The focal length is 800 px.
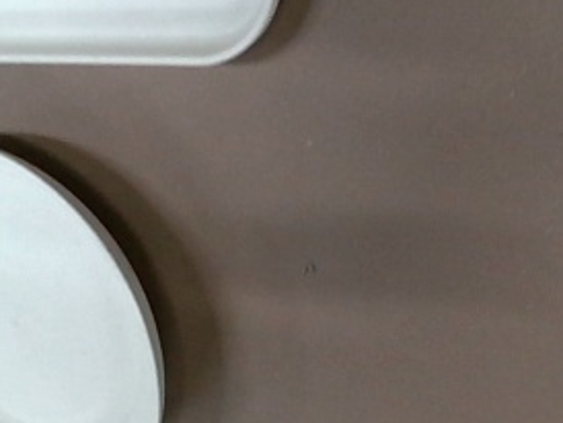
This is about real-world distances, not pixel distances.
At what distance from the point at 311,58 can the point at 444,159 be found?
6.2 centimetres

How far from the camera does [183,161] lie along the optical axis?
0.337 m

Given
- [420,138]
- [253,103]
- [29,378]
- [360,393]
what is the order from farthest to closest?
[29,378] → [360,393] → [253,103] → [420,138]

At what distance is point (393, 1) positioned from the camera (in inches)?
10.83

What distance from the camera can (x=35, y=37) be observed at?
1.133 ft

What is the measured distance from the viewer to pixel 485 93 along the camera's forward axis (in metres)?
0.271

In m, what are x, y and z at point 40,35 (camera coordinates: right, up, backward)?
(-0.101, 0.074, -0.344)

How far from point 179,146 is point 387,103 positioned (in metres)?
0.094

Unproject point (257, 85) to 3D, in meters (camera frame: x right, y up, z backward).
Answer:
(-0.009, 0.049, -0.310)

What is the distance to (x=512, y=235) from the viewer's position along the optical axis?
0.282 meters

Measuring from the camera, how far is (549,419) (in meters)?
0.299

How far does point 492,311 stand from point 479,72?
9.0 centimetres

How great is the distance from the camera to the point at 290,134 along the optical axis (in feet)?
1.016

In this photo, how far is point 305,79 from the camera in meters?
0.300

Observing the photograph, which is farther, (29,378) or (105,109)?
(29,378)

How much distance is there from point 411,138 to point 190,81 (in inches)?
3.72

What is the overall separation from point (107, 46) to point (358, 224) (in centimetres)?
12.5

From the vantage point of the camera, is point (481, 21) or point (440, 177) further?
point (440, 177)

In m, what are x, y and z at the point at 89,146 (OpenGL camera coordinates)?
(-0.083, 0.028, -0.357)

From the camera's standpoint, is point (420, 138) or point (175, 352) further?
point (175, 352)

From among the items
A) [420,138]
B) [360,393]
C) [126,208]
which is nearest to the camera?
[420,138]

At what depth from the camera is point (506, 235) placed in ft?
0.929

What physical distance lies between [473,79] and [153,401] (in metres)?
0.202
